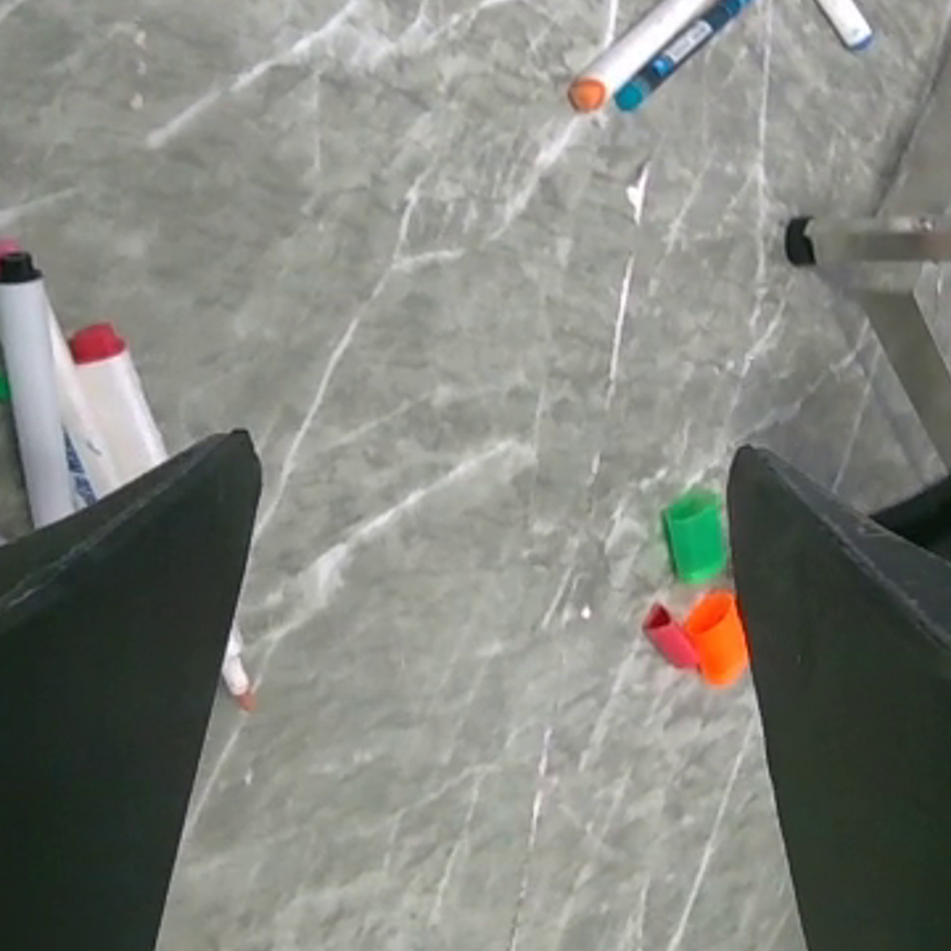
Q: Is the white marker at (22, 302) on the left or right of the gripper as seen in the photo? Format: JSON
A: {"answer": "left"}
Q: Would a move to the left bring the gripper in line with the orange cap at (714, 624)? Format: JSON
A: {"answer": false}
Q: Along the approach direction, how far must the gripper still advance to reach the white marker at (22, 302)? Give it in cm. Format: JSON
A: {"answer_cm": 6.4}
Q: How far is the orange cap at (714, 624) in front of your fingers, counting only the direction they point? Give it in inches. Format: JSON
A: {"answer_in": 4.0}
